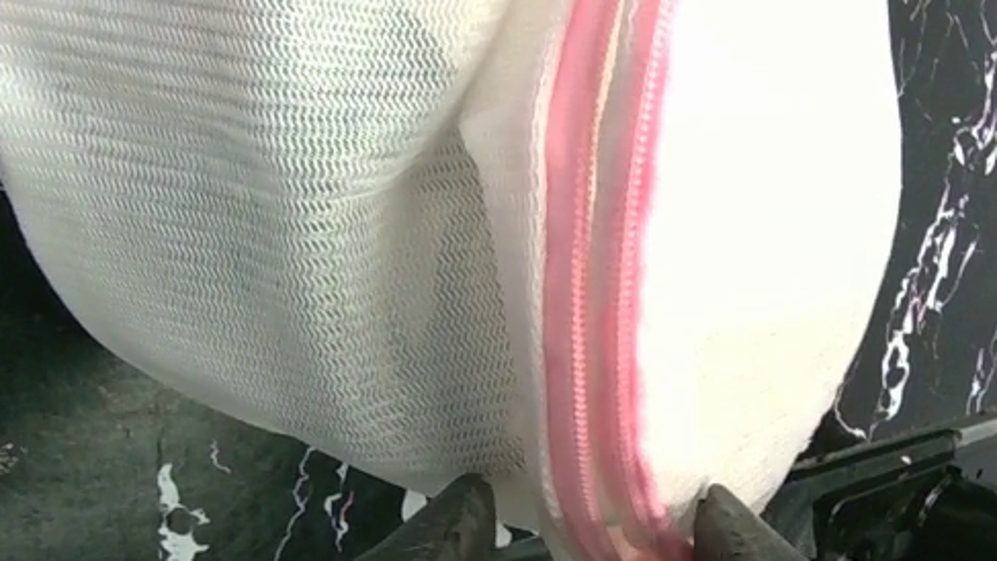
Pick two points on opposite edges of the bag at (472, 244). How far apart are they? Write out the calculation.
True size: about 14.9 cm
Edge pixels: (29, 244), (889, 244)
Size in the image = 889 - 29 = 860 px
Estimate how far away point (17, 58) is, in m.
0.128
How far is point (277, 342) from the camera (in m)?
0.133
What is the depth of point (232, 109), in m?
0.114
